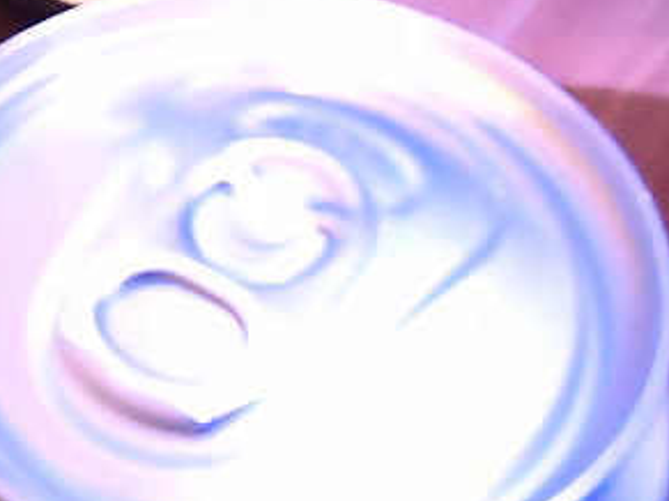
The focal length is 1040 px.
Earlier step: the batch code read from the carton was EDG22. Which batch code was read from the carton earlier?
The batch code read from the carton was EDG22.
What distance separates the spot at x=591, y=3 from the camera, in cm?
Close to 35.0 centimetres.
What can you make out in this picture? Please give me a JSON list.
["can", "can lid", "pull tab", "rivet"]
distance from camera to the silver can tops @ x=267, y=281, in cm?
About 9.5 centimetres from the camera.
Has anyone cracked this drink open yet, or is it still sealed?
It still looks sealed, with the tab lying flat.
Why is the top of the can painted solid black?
It isn't black; it's pale and silvery.
